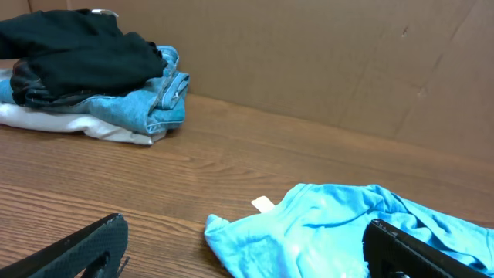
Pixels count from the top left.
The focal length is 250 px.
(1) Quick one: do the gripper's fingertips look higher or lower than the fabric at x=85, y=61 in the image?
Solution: In the image, the gripper's fingertips appear lower than the fabric at x=85, y=61.
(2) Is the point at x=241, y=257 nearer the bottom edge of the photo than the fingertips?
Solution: Yes.
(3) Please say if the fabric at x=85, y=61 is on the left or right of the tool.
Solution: Left, as far as I can tell.
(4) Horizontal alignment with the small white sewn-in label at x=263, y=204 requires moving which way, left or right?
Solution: I'm going with right.
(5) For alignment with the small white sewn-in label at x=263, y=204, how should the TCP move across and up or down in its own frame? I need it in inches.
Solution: It's 0.9 inches to the right and 6.2 inches down in the gripper's frame.
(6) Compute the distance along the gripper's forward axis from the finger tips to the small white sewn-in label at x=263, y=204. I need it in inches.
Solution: 7.8 inches from the fingertips.
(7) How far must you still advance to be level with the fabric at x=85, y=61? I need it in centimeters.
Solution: 28.7 centimeters ahead.
